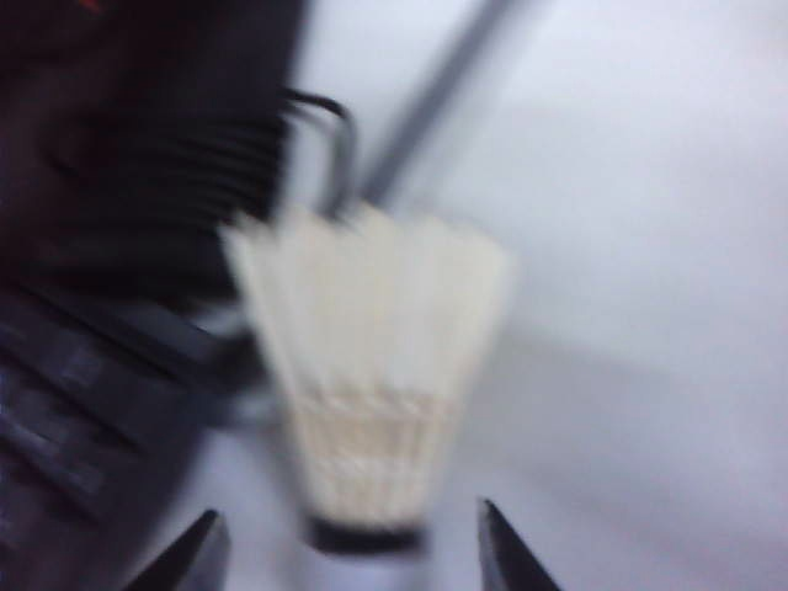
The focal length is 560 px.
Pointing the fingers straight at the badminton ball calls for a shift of 0 centimeters right and 2 centimeters up.
